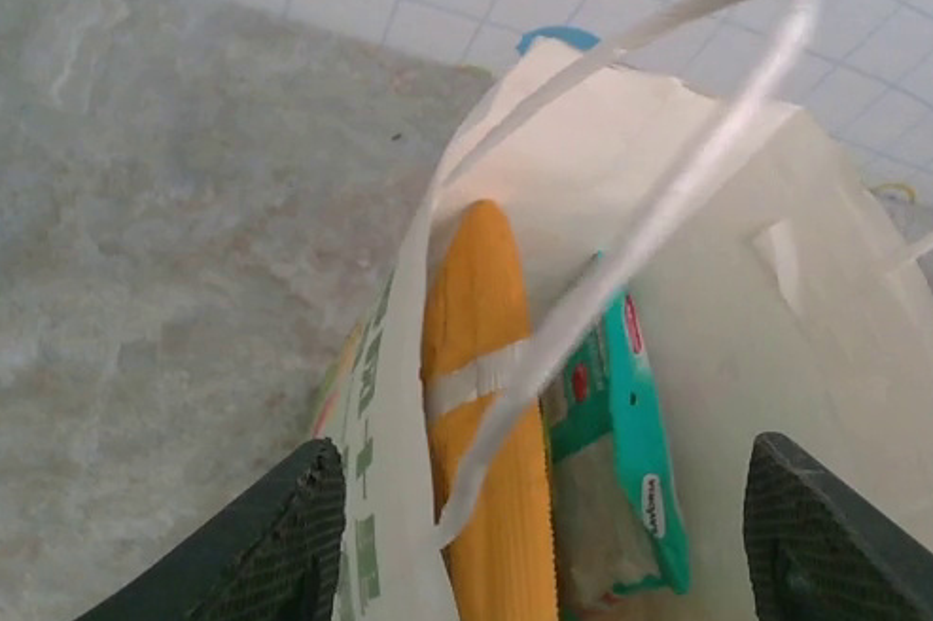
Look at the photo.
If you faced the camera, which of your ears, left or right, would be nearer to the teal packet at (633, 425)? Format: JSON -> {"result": "left"}
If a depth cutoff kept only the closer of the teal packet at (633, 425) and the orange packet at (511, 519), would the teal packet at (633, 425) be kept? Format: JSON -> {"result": "no"}
